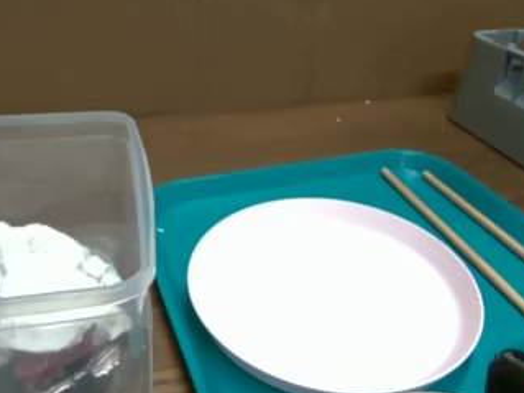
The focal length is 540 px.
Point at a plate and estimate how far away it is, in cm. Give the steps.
Position in the image: (335, 295)
Opposite edges: (190, 264), (478, 337)
Size in the image = sqrt((478 - 190)^2 + (337 - 264)^2) = 297 px
True size ≈ 18.0 cm
Depth = focal length * true size / size in the image = 540 * 18.0 / 297 = 32.7 cm
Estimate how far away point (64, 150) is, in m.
0.355
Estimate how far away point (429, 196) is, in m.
0.477
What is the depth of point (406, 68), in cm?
68.2
